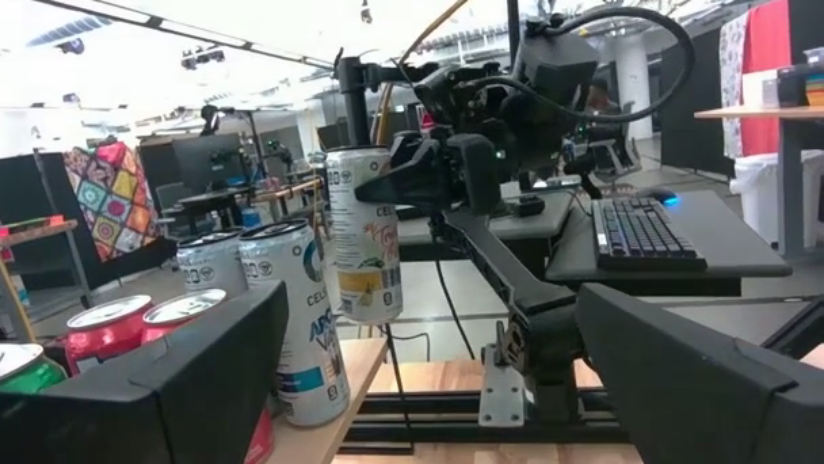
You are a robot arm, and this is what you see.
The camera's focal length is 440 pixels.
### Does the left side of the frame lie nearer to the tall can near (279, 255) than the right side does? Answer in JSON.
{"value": "yes"}

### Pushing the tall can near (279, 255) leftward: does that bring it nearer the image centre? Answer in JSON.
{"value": "no"}

